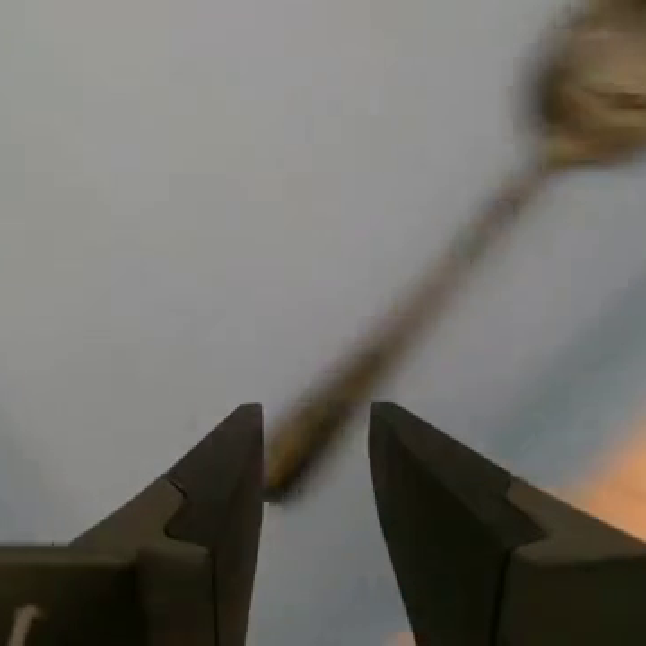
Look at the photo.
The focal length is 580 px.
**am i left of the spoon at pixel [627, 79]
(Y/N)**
Y

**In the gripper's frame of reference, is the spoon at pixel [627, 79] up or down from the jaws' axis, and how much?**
up 0.063 m

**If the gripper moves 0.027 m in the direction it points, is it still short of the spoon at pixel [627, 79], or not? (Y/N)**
Y

